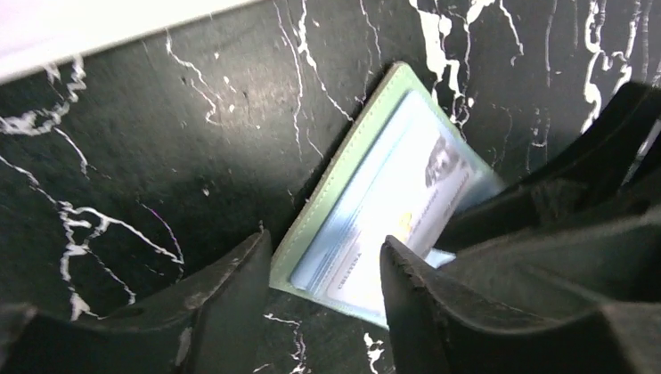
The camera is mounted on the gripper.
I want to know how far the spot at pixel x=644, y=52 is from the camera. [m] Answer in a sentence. The estimated depth of the spot at pixel x=644, y=52 from the camera is 0.29 m.
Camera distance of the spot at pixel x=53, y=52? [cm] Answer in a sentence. The z-distance from the camera to the spot at pixel x=53, y=52 is 10 cm.
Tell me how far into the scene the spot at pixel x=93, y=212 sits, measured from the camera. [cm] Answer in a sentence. The camera is separated from the spot at pixel x=93, y=212 by 11 cm.
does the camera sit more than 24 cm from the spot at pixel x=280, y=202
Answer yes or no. No.
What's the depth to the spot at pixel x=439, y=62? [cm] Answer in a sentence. From the lens, the spot at pixel x=439, y=62 is about 17 cm away.
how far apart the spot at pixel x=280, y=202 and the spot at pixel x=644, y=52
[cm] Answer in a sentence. The spot at pixel x=644, y=52 lies at a distance from the spot at pixel x=280, y=202 of about 31 cm.
